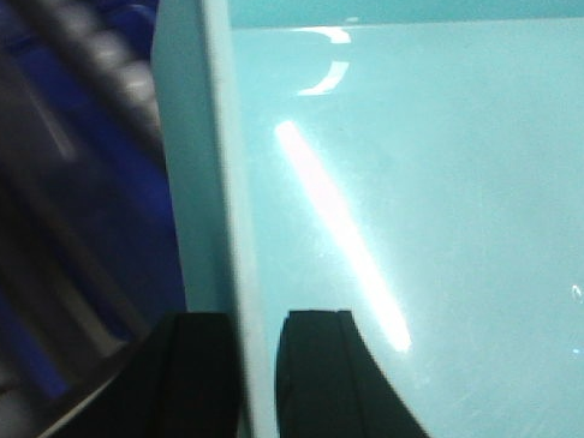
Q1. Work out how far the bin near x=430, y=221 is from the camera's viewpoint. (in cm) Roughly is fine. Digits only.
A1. 22

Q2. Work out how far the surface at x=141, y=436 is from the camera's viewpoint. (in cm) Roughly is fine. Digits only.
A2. 7

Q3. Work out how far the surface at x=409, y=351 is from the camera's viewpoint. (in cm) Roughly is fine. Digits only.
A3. 21

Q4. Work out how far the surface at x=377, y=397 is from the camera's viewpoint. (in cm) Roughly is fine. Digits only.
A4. 8

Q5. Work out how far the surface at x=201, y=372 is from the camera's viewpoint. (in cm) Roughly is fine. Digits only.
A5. 9

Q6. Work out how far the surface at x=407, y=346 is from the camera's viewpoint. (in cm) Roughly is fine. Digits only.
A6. 21

